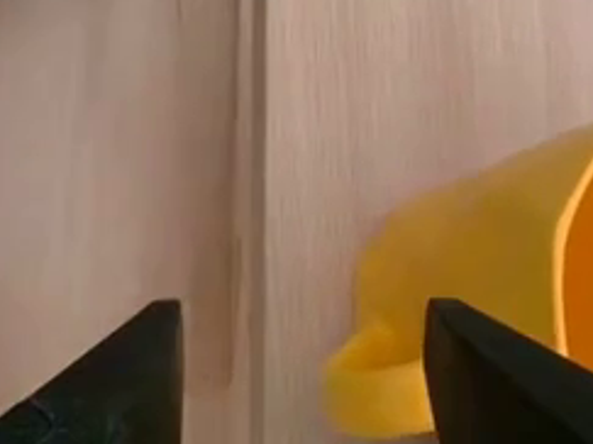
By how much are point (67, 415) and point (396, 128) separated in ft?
0.64

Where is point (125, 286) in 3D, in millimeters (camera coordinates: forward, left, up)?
(360, 78, -29)

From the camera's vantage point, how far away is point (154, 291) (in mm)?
365

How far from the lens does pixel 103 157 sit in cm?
36.2

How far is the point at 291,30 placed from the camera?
0.795ft

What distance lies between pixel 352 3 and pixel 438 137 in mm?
51

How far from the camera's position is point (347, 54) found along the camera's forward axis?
0.817 feet

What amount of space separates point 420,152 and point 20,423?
0.20 metres

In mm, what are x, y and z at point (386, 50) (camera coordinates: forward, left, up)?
(255, -28, 55)

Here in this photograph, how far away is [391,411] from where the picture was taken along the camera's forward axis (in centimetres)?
16.0

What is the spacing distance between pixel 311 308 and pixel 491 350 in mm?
149

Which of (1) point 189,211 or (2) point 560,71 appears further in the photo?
(1) point 189,211

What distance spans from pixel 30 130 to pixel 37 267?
0.201ft

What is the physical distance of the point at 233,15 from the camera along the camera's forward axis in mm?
395

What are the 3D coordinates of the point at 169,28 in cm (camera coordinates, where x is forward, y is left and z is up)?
(38.1, 6.2, 9.4)

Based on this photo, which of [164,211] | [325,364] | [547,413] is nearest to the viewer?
[547,413]

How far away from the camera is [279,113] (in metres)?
0.24

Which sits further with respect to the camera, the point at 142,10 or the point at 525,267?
the point at 142,10

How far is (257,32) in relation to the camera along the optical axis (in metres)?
0.24

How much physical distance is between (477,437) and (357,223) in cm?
15.7

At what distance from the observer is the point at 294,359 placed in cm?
23.2

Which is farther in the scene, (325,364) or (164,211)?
(164,211)

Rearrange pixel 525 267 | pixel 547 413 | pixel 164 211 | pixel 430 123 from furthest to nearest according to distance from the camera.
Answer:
pixel 164 211 → pixel 430 123 → pixel 525 267 → pixel 547 413
